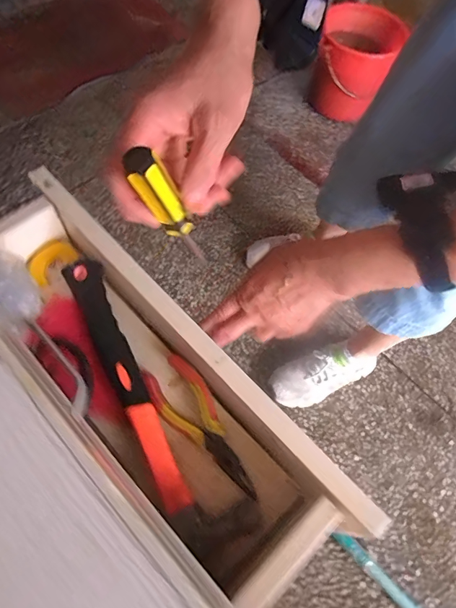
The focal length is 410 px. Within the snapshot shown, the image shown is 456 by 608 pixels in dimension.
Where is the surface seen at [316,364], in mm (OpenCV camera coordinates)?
(200, 136, 920)

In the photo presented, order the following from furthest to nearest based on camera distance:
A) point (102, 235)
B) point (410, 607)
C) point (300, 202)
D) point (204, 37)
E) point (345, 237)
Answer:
point (300, 202), point (410, 607), point (102, 235), point (345, 237), point (204, 37)

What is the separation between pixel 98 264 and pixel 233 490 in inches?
10.90

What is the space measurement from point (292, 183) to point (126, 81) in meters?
0.70

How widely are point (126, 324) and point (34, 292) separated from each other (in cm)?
9.9

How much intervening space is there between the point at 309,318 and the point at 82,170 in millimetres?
1071

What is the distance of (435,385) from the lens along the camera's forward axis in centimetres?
99.2

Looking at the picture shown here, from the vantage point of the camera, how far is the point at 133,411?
40.4 cm

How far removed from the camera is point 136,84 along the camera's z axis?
1409 millimetres

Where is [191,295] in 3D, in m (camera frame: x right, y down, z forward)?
(-0.095, -0.022, 1.058)

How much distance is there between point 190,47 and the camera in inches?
10.98

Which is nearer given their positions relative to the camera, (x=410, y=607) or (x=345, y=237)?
(x=345, y=237)

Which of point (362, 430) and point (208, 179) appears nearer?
point (208, 179)

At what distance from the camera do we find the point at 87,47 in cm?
163.2

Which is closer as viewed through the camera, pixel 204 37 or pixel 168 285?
pixel 204 37

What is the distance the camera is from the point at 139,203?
0.27m

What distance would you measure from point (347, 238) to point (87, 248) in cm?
28.4

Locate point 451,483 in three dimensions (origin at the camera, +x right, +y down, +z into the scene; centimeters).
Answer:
(49.0, 39.4, 89.4)

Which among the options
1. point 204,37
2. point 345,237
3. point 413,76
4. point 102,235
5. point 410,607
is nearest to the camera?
point 204,37

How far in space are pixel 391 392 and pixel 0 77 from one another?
1685 mm

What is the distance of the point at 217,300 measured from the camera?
1.06 metres

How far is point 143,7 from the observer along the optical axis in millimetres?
1683

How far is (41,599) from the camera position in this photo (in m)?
0.13
